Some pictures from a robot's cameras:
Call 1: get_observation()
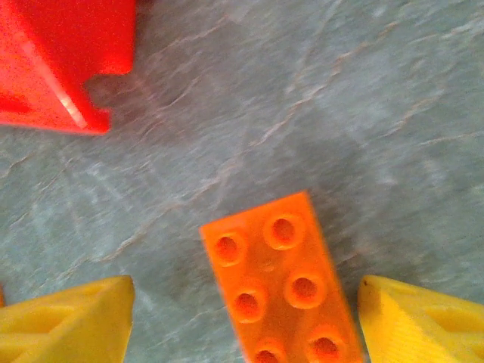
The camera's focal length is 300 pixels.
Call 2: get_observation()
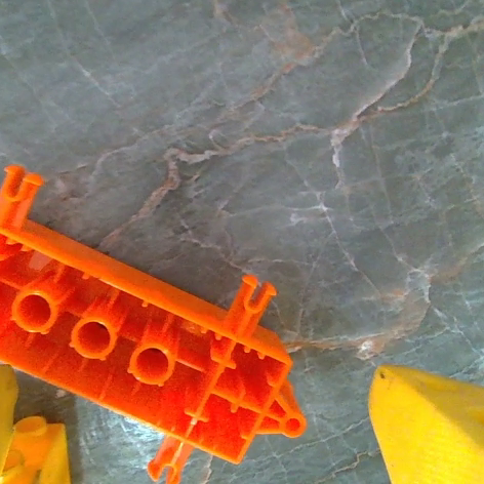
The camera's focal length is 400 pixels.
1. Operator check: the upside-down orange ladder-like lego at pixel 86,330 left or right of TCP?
left
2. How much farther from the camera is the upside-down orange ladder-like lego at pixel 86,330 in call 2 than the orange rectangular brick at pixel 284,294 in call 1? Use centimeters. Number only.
2.2
